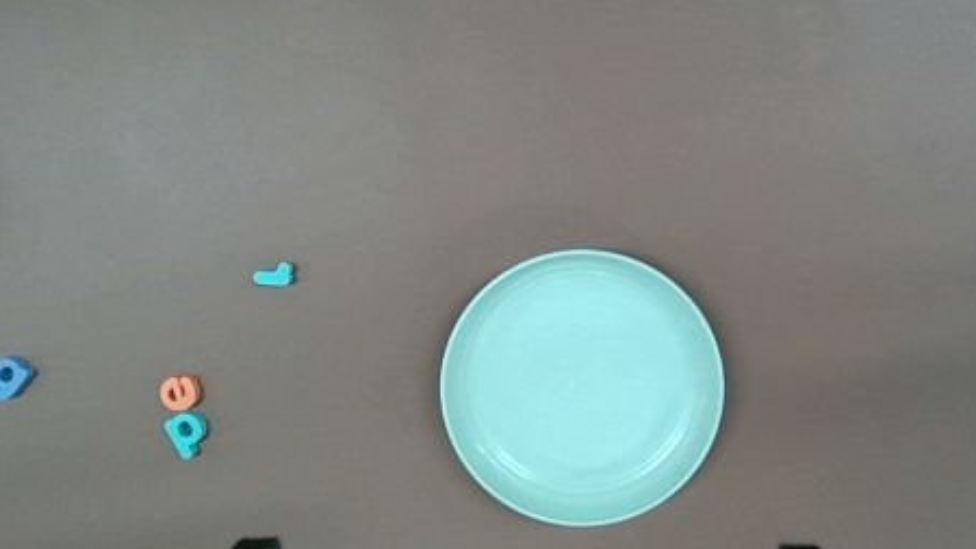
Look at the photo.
[INFO] the round mint-green plastic plate at (580, 382) breadth: 19.9 cm
[INFO] camera range to the round mint-green plastic plate at (580, 382): 60.8 cm
